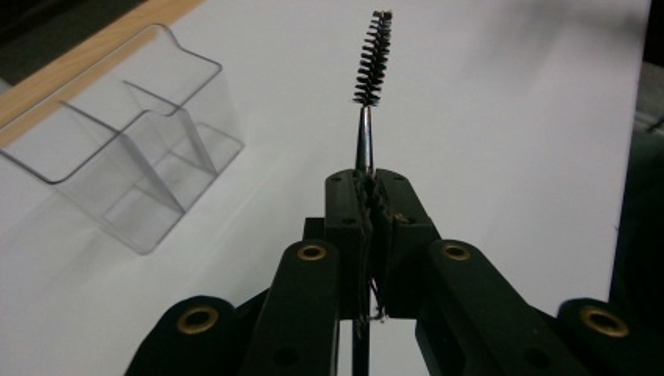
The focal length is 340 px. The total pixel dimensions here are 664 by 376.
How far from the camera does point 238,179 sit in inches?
11.31

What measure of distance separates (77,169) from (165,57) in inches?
4.36

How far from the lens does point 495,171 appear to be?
11.82 inches

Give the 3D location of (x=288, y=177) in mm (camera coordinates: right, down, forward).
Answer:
(-35, -8, 290)

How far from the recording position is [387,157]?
30.5cm

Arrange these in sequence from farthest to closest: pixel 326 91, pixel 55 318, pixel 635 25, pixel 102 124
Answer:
pixel 635 25, pixel 326 91, pixel 55 318, pixel 102 124

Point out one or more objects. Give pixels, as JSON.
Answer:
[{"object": "brush", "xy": [373, 63]}]

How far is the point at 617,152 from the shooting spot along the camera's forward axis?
317mm

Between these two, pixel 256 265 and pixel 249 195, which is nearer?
pixel 256 265

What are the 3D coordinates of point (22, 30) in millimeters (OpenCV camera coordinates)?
(-1261, -644, 1383)

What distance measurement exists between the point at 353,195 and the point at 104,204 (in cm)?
17.2

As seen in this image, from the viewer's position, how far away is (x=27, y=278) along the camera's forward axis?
0.783 ft

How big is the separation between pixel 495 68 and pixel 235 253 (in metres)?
0.336

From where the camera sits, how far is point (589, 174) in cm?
30.2

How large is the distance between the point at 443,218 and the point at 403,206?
202mm

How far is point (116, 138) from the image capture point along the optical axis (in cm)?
18.4

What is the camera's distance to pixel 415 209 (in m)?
0.085

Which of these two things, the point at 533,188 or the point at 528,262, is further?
the point at 533,188
